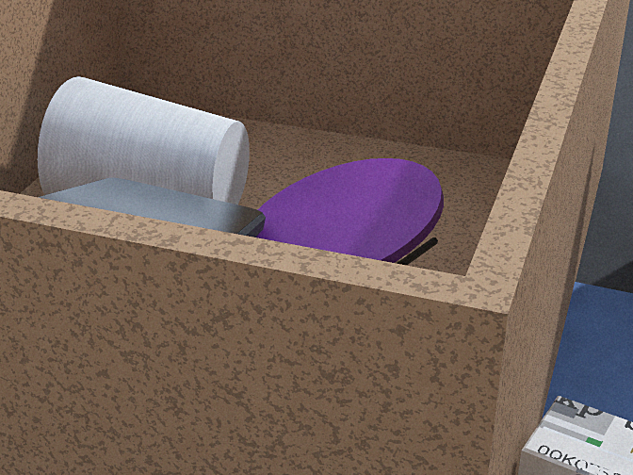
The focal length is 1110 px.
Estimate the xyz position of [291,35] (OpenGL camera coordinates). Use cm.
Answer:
(-1.4, 11.5, -63.1)

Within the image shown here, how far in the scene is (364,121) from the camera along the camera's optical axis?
0.64 meters

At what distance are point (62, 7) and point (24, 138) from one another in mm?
76

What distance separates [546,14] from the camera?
57.9cm

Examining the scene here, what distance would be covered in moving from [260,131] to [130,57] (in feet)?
0.31

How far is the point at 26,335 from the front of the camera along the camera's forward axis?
0.26 meters

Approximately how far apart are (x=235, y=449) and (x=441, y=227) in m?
0.33

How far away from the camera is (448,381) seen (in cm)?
22.2

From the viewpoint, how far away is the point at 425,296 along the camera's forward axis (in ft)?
0.70

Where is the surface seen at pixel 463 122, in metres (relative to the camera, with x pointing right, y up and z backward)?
(0.083, 0.065, -0.624)

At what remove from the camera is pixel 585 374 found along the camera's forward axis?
0.46m

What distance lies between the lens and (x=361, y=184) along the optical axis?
0.46 m

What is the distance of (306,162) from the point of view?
0.62 metres

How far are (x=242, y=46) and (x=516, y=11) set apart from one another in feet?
0.53

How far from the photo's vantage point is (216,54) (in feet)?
2.14

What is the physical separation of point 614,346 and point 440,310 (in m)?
0.29

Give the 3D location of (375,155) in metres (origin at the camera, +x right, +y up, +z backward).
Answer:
(0.033, 0.046, -0.628)
